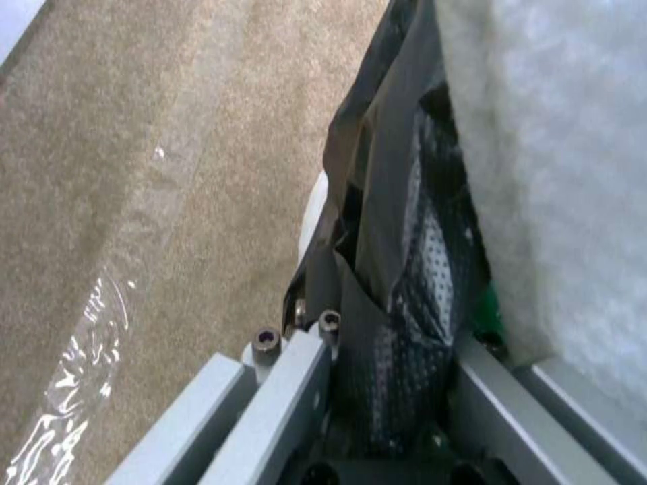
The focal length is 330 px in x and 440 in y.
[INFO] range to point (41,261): 31.2 cm
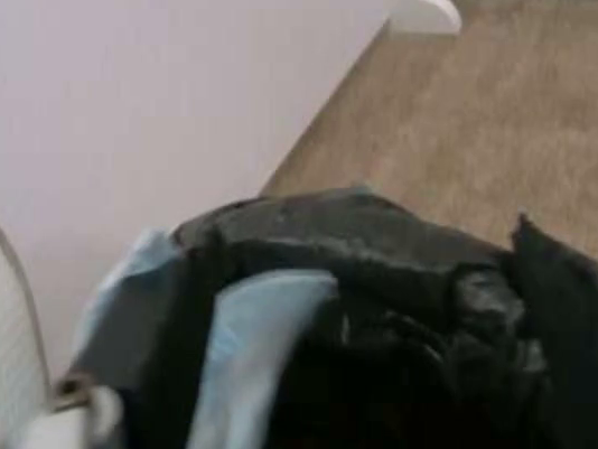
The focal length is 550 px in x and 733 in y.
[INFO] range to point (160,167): 68.2 cm
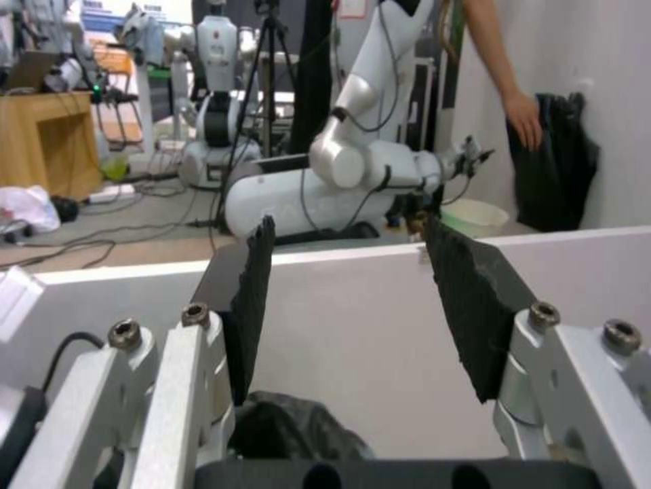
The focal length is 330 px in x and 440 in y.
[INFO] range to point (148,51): 232.7 cm
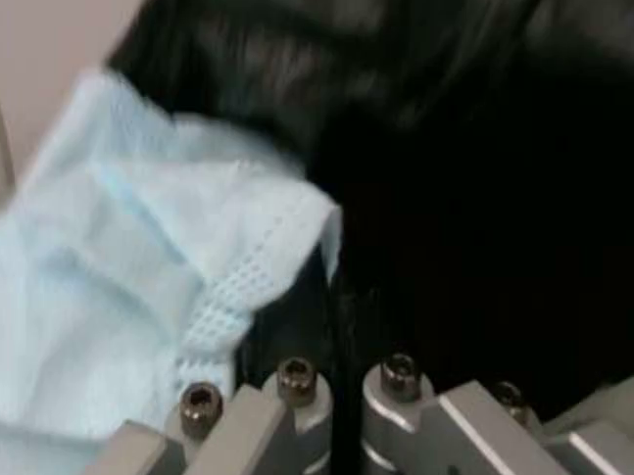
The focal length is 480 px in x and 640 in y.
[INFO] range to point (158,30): 14.2 cm
